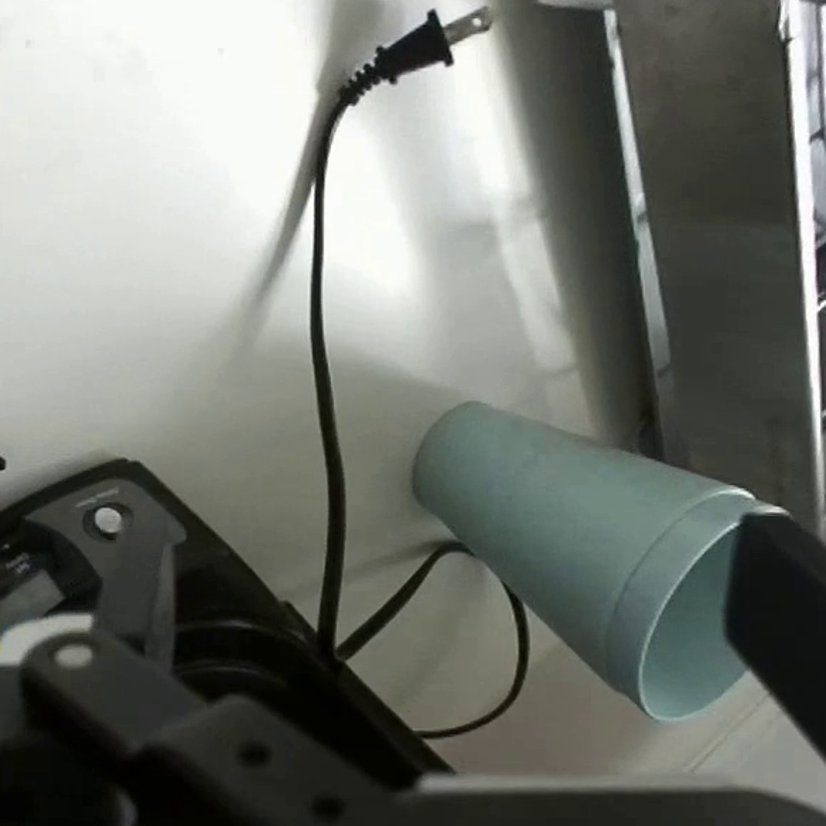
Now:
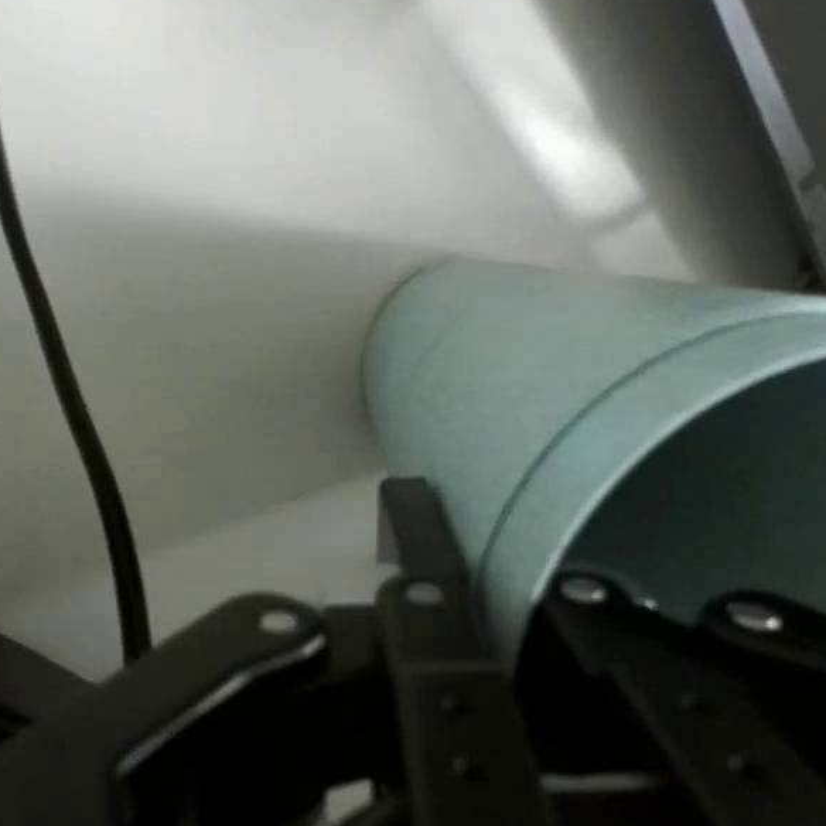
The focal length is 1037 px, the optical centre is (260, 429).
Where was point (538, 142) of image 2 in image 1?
[534, 325]
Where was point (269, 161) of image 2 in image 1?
[413, 314]
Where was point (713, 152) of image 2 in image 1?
[613, 345]
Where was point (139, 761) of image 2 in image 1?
on the gripper
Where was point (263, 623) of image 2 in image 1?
on the gripper
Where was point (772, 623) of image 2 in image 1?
on the gripper
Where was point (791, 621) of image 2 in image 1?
on the gripper
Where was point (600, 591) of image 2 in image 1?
on the gripper
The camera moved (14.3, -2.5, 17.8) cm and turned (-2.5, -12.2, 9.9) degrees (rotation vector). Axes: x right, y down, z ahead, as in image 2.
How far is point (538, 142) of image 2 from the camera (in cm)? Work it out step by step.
In image 1: (534, 325)
Lens distortion: small
Corrected for the turn = (534, 325) rotated by (2.5, 12.2, -9.9) degrees = (761, 199)
Shift in x = 761 - 538 = 223 px
Pixels from centre = 761 - 260 = 501 px
Depth = (focal length * move right - pixels from centre * move ahead) / shift = (1037 * 14.3 - 501 * 17.8) / 223 = (14829.1 - 8917.8) / 223 = 5911.3 / 223 = 26.5 cm
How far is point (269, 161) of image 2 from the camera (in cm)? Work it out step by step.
In image 1: (413, 314)
Lens distortion: small
Corrected for the turn = (413, 314) rotated by (2.5, 12.2, -9.9) degrees = (622, 214)
Shift in x = 622 - 269 = 353 px
Pixels from centre = 622 - 260 = 362 px
Depth = (focal length * move right - pixels from centre * move ahead) / shift = (1037 * 14.3 - 362 * 17.8) / 353 = (14829.1 - 6443.6) / 353 = 8385.5 / 353 = 23.8 cm
